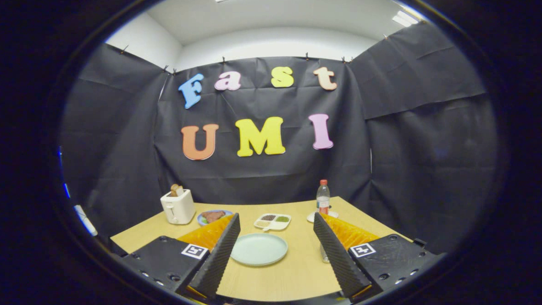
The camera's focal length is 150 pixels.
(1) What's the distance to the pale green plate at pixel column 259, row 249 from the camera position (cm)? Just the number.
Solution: 41.4
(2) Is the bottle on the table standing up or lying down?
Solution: Standing upright
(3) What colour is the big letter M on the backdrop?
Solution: Yellow
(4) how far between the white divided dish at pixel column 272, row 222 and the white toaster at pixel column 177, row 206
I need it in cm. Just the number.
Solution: 45.4
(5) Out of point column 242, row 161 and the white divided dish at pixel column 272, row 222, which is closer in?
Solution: white divided dish at pixel column 272, row 222
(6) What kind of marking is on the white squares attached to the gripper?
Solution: Black-and-white square tag markers
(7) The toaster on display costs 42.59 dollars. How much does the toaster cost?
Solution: The toaster costs 42.59 dollars.
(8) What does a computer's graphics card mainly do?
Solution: It processes and renders the images that are shown on the screen.
